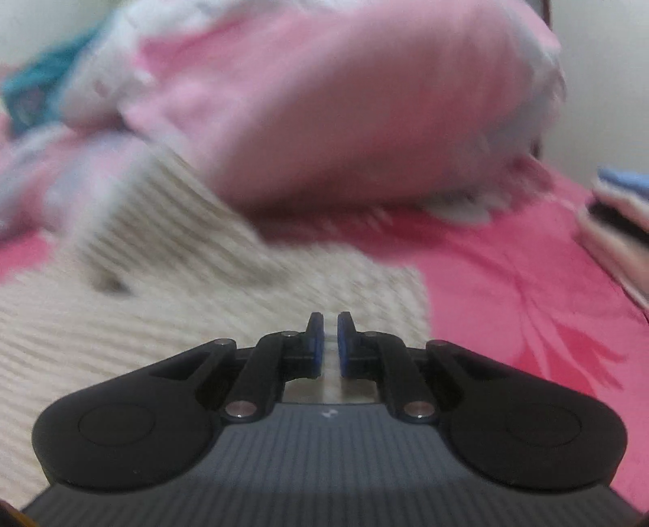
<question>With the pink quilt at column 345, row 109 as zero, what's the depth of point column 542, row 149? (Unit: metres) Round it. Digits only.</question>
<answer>1.17</answer>
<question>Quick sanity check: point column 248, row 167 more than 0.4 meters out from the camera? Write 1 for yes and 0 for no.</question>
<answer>0</answer>
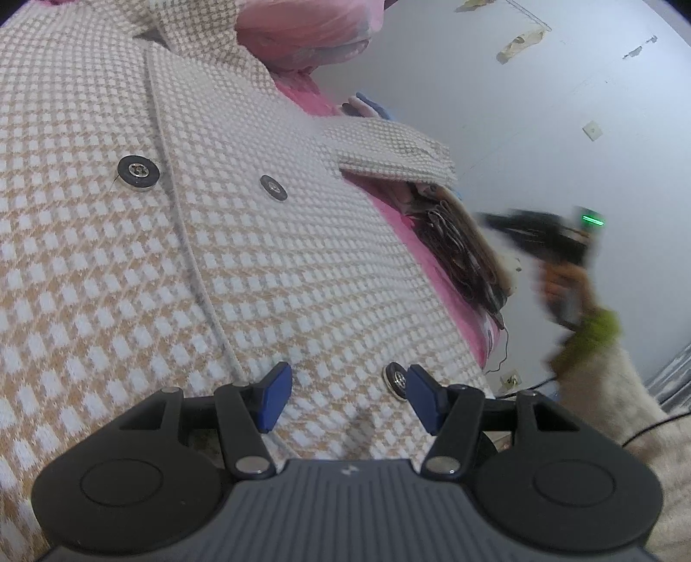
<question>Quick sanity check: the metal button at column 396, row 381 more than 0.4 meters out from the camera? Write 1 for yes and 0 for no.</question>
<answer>0</answer>
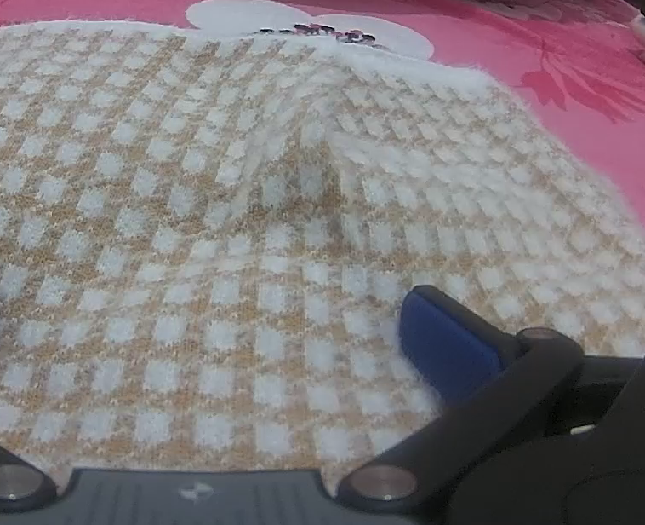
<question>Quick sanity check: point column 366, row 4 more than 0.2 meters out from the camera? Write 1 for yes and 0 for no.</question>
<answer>1</answer>
